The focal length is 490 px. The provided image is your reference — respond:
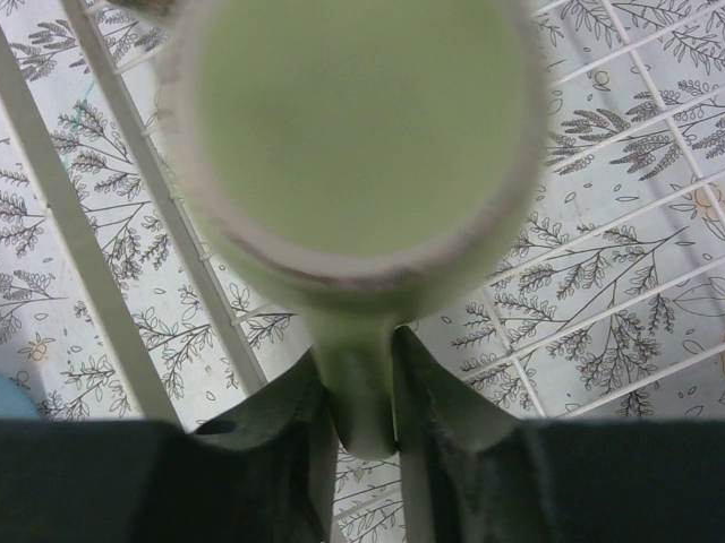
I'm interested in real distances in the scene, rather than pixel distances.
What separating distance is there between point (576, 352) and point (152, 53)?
236 mm

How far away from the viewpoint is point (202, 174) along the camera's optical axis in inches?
2.75

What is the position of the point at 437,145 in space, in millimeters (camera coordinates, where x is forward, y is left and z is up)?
(69, -11, 18)

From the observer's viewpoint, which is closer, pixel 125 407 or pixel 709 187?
pixel 709 187

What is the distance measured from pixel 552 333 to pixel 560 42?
5.00 inches

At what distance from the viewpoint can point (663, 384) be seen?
0.673 ft

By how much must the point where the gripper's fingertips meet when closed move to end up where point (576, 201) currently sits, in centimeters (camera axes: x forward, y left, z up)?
(6.1, -9.1, 5.0)

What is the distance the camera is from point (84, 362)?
23.2 cm

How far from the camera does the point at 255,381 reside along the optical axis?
0.223m

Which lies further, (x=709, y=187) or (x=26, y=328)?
(x=26, y=328)

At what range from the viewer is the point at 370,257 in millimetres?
69

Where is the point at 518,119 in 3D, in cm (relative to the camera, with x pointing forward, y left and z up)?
(6.9, -2.2, 2.2)

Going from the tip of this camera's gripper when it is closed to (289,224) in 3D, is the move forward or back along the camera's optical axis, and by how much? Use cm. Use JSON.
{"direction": "back", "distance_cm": 8.0}

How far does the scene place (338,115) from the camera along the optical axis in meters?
0.069

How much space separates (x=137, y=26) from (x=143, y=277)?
119 millimetres

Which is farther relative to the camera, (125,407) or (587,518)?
(125,407)

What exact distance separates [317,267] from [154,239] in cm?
18.6

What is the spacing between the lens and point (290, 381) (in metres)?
0.098

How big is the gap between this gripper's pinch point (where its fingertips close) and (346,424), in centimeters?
3.7

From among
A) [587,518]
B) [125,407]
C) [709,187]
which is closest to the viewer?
[587,518]

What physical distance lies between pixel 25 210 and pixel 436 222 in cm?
24.2

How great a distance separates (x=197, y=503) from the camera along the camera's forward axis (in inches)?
1.42

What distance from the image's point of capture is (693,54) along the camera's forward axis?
20.6 centimetres

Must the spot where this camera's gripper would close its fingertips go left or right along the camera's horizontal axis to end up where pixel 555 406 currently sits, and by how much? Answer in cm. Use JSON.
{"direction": "right", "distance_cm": 8.2}

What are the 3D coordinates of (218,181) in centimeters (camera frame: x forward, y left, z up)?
(7.0, 2.0, 1.3)

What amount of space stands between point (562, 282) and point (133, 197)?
199 millimetres

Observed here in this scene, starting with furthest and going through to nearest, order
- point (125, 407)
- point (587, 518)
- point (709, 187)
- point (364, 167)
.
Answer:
point (125, 407) > point (709, 187) > point (364, 167) > point (587, 518)
